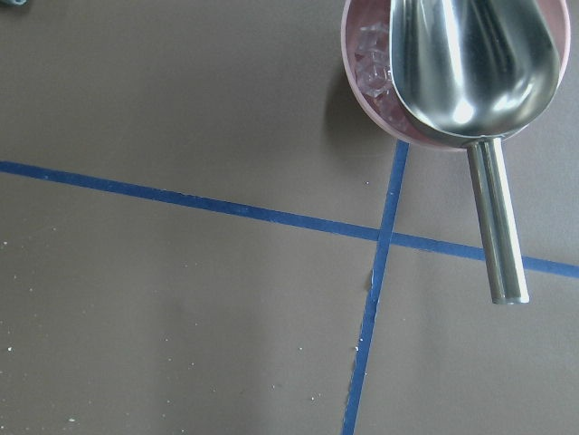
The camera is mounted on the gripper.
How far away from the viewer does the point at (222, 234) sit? The point at (222, 234) sits about 13.8 inches away.
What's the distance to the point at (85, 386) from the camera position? The camera is 14.0 inches from the point at (85, 386).
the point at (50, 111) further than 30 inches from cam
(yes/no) No
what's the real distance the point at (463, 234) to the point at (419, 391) roughly 5.4 inches
